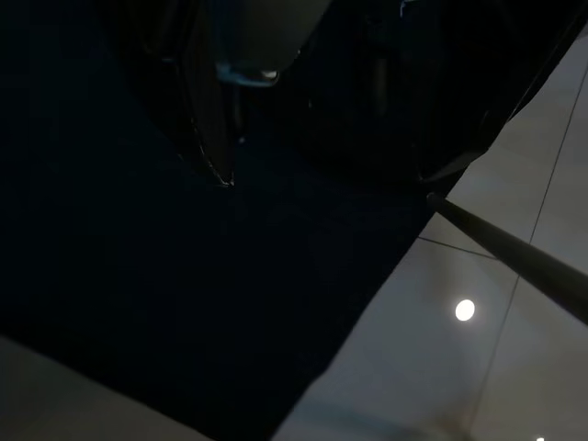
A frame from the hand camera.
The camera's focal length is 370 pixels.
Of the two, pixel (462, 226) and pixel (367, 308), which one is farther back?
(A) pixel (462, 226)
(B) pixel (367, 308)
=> B
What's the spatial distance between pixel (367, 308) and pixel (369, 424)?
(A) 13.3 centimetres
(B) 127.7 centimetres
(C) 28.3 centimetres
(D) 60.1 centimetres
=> C
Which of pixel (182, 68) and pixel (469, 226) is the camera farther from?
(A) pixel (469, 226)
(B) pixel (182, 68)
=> A
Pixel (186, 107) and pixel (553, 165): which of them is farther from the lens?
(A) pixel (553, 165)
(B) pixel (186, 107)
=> A
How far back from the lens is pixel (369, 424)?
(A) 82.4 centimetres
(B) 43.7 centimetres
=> A
